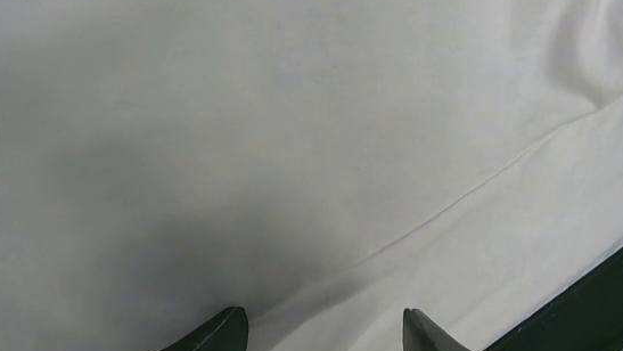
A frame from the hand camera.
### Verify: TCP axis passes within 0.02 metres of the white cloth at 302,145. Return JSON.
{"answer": false}

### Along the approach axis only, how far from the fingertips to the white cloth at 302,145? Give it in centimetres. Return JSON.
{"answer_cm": 3.1}

